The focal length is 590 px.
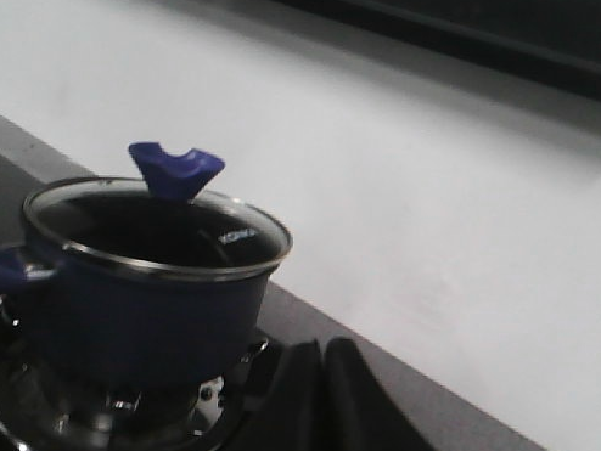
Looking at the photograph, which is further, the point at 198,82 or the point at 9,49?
the point at 9,49

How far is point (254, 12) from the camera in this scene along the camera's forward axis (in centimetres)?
66.5

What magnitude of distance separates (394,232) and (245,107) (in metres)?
0.23

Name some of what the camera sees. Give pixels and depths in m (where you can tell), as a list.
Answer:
- blue knob (175, 170): 0.389 m
- glass lid (166, 230)

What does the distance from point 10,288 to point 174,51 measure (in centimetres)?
48.7

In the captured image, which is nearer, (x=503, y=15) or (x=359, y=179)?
(x=503, y=15)

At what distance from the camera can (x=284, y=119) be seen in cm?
66.1

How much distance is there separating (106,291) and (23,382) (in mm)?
145

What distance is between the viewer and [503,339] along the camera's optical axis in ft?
1.80

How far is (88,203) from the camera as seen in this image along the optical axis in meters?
0.39

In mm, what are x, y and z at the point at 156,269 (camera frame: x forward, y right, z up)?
(332, -79, -24)

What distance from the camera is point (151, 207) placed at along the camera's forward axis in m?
0.41

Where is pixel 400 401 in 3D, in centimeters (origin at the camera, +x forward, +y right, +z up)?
(53.7, 9.1, -16.0)

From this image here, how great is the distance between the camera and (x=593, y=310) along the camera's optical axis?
0.50m

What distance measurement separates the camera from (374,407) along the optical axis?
85 millimetres

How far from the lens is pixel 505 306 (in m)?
0.54

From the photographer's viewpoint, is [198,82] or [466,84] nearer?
[466,84]

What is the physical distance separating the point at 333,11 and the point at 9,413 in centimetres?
40.7
